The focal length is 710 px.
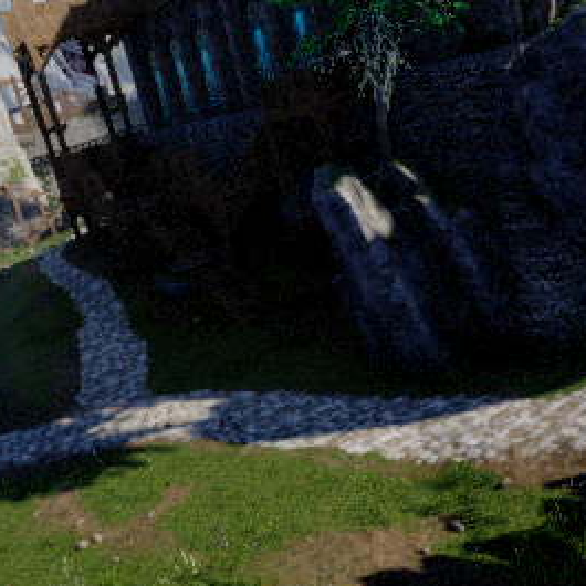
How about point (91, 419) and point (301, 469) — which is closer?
point (301, 469)

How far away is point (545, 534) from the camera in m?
14.4

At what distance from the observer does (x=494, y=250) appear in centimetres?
2180

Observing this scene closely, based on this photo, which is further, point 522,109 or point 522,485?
point 522,109

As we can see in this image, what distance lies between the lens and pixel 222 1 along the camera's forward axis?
31.2 metres

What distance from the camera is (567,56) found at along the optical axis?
17294mm

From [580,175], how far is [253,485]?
10.8 metres

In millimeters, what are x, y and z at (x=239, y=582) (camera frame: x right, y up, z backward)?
(-1163, -6019, -14483)

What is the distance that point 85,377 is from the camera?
27.0 m

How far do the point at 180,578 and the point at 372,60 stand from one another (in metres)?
14.8

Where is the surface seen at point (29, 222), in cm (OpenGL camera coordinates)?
(-2632, 700, -6711)

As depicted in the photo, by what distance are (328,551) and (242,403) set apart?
26.8ft

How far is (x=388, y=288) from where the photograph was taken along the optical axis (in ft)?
70.2

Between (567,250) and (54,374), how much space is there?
1879cm

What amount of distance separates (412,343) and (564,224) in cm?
505

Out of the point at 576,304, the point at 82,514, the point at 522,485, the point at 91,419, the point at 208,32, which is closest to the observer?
the point at 522,485

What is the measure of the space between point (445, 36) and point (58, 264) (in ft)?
78.0

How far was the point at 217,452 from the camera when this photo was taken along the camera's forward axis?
1988 centimetres

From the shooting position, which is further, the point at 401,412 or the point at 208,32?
the point at 208,32

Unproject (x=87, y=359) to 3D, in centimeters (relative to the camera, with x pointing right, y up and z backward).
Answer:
(-862, -280, -2828)

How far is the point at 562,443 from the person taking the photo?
16.2m

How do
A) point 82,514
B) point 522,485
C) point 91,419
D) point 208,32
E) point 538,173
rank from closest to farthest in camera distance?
point 522,485 < point 82,514 < point 538,173 < point 91,419 < point 208,32

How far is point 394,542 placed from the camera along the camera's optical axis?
14908 millimetres
